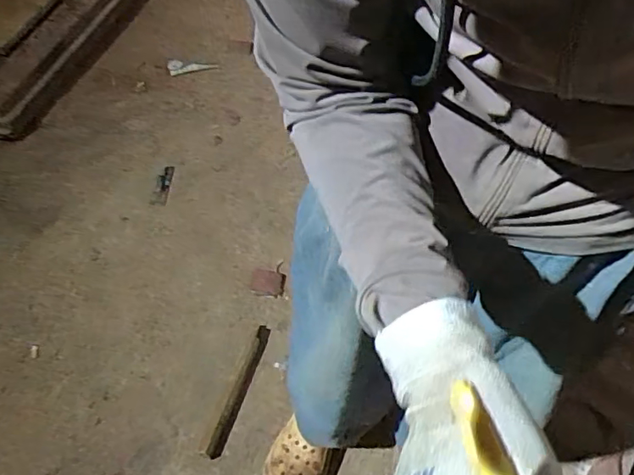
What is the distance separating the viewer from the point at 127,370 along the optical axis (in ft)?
4.10

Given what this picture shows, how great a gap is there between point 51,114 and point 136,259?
2.560 ft

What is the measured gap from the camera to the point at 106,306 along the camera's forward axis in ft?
4.33

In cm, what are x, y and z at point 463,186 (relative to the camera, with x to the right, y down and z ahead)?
(9.9, -3.5, 37.4)

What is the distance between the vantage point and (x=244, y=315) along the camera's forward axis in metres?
1.32

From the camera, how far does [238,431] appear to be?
113.9 centimetres

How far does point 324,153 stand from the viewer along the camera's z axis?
0.34 meters

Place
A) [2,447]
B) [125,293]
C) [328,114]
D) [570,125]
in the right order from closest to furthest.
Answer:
[570,125], [328,114], [2,447], [125,293]

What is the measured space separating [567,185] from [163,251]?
4.081 ft

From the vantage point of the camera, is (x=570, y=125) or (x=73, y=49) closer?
(x=570, y=125)

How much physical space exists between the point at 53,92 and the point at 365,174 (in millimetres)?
1955

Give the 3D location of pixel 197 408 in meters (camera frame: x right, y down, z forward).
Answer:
(-0.254, 0.364, 1.171)

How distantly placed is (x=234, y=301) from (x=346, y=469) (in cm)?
47.9

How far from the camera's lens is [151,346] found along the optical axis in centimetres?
130.5

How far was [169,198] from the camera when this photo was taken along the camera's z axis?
160.9 cm

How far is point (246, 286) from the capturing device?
1378mm

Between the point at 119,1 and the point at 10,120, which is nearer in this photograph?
the point at 10,120

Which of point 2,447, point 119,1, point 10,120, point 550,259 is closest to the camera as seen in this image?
point 550,259

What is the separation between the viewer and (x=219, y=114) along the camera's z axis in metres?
1.88

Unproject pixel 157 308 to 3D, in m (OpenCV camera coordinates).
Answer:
(-0.397, 0.176, 1.368)

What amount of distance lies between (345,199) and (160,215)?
4.291ft

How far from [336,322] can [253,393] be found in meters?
0.63

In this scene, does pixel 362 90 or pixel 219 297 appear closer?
pixel 362 90
